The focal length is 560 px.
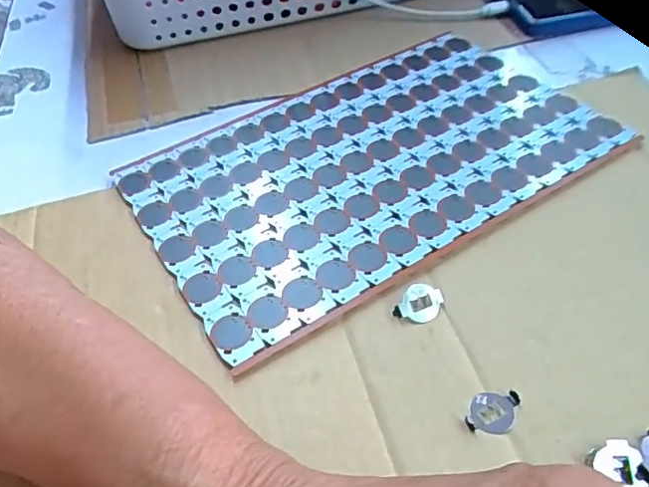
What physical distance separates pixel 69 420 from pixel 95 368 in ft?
0.049

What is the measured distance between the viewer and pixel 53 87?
1.285 feet

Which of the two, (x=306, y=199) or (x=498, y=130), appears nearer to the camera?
(x=306, y=199)

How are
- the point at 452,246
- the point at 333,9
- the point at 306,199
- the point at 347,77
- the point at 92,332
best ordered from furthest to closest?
the point at 333,9, the point at 347,77, the point at 306,199, the point at 452,246, the point at 92,332

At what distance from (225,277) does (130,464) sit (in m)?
0.132

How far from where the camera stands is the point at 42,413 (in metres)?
0.155

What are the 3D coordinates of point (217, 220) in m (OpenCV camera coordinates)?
(-0.055, -0.012, 0.288)

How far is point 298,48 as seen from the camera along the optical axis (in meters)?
0.435

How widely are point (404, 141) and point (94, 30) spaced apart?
10.49 inches

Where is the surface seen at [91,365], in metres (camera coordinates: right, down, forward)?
(-0.066, 0.034, 0.156)

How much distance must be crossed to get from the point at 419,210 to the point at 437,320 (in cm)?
6.6

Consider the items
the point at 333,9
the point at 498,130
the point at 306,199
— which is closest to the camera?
the point at 306,199

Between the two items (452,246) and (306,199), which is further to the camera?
(306,199)

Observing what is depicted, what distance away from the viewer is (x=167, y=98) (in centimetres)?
37.4

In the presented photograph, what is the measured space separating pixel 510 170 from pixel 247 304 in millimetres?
157

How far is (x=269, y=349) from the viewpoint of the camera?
23.3cm

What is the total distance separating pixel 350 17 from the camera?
0.437 m

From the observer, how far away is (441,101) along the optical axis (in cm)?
34.8

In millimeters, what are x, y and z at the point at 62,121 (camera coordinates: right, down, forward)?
(-172, -80, 366)

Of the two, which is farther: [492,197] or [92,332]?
[492,197]

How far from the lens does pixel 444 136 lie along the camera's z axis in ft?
1.061

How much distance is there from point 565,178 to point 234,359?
0.194 meters

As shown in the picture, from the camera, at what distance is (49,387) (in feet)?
0.512
